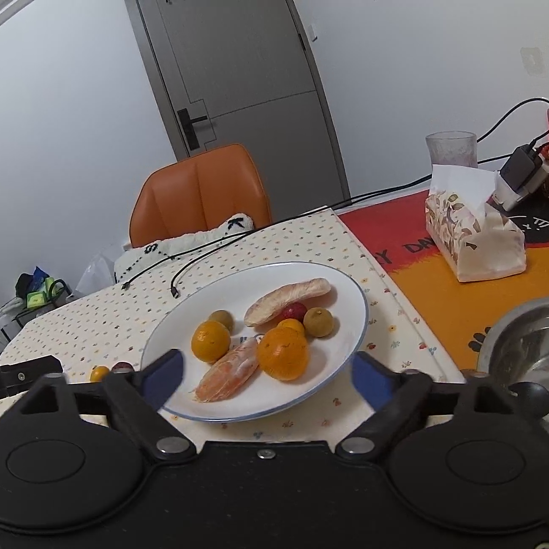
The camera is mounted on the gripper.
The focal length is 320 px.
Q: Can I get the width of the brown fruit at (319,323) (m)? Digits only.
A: 0.027
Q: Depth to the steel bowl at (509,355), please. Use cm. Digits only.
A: 16.0
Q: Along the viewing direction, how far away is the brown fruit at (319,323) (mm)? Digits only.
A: 266
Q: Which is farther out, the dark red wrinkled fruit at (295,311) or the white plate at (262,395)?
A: dark red wrinkled fruit
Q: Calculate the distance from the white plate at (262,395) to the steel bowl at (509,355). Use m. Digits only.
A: 0.188
